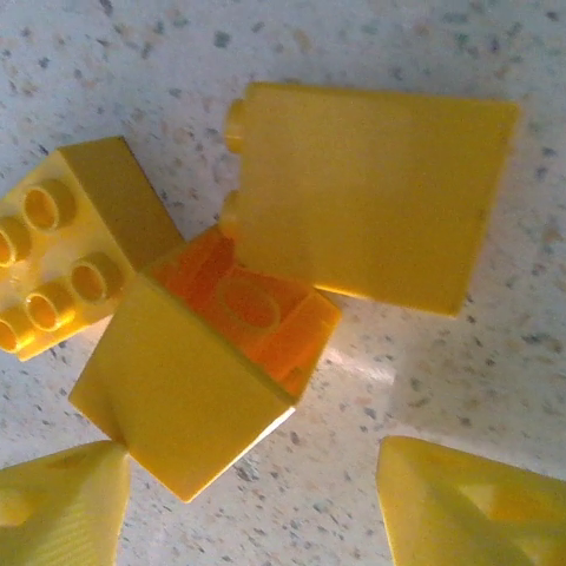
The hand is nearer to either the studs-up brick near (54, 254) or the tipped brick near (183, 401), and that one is the tipped brick.
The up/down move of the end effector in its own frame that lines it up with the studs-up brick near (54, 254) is 3.7 cm up.
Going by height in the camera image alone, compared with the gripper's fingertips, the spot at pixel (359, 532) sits lower.
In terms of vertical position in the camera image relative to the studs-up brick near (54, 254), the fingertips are further down.
